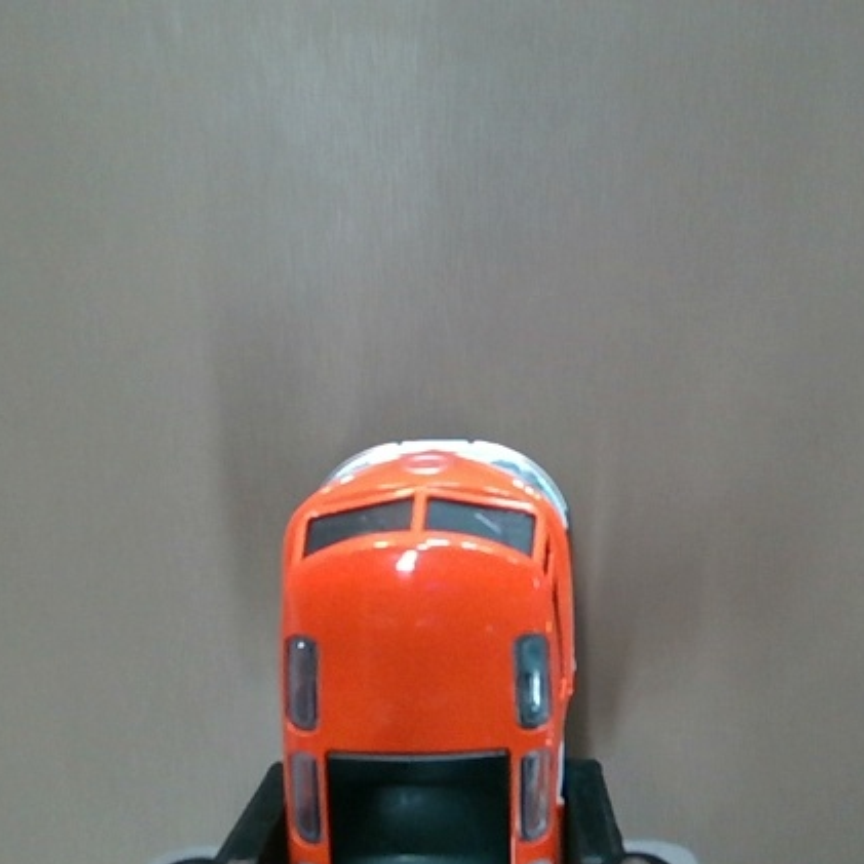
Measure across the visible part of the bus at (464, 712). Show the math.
True span ≈ 4.3 cm
Edge pixels: (284, 712), (565, 712)
Apparent span = 565 - 284 = 281 px
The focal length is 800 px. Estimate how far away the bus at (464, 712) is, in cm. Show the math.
Distance = focal length * true span / apparent span = 800 * 4.3 / 281 = 12.2 cm
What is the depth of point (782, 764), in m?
0.17
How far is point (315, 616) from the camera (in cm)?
11.6
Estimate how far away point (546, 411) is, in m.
0.16
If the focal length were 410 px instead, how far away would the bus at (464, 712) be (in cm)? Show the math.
Distance = focal length * true span / apparent span = 410 * 4.3 / 281 = 6.3 cm
